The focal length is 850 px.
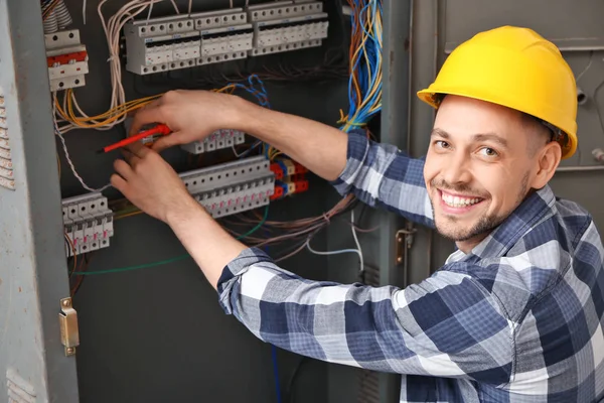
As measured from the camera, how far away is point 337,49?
2555mm

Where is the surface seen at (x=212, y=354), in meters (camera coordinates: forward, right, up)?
(2.54, -0.27, -0.46)

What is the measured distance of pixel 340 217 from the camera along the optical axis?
2.68 meters

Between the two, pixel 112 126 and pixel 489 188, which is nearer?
pixel 489 188

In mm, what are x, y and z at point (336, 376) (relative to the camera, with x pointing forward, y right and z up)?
(2832, 116, -582)

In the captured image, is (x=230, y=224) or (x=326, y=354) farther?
(x=230, y=224)

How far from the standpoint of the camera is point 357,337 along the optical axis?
1.69 metres

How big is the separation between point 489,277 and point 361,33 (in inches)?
38.7

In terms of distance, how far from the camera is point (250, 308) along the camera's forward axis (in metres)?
1.76

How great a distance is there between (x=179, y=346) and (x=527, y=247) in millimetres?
1154

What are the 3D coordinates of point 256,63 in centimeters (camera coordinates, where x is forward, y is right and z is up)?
(242, -13, 39)

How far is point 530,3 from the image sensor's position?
2229 millimetres

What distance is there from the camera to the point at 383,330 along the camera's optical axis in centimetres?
167

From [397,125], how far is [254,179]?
16.6 inches

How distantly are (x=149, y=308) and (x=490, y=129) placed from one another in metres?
1.12

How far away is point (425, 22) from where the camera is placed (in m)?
2.22

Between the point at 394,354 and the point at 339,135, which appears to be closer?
the point at 394,354

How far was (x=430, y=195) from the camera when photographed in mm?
1849

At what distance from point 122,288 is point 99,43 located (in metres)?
0.65

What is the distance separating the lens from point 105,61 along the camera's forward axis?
2082 mm

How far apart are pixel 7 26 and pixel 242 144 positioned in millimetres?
957
